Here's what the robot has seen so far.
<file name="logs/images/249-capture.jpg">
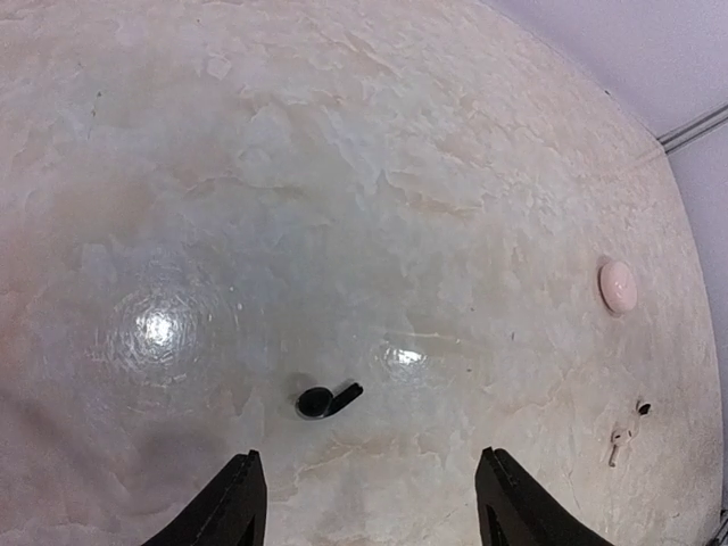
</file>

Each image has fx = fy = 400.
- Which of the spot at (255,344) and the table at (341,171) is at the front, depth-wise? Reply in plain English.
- The closer one is the spot at (255,344).
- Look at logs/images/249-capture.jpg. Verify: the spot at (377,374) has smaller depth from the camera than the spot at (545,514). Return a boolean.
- False
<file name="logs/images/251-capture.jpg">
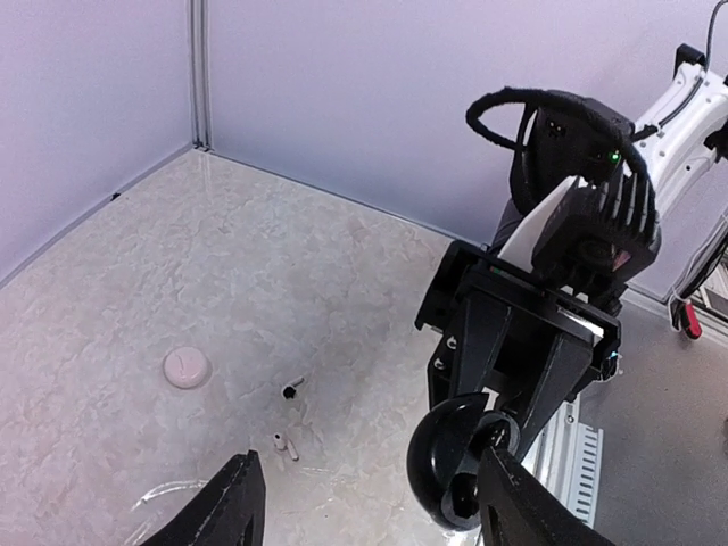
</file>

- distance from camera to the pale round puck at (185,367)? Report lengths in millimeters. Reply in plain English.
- The camera is 395 millimeters from the pale round puck at (185,367).
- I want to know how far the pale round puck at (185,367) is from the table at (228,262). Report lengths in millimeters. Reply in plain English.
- The distance is about 187 millimeters.
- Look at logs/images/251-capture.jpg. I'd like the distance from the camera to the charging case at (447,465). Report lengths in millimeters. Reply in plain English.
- 118 millimeters, roughly.
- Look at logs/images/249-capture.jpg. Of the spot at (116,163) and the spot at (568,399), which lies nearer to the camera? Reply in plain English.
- The spot at (116,163) is nearer the lens.
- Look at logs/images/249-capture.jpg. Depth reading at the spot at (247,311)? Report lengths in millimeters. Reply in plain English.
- I'd say 173 millimeters.
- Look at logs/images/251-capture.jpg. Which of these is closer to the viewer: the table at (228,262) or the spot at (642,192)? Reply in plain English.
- The spot at (642,192) is closer.
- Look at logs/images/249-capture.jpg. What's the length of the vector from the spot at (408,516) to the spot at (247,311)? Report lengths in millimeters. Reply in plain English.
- Around 129 millimeters.
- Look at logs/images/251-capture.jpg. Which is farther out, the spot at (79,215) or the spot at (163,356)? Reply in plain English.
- The spot at (79,215) is further away.
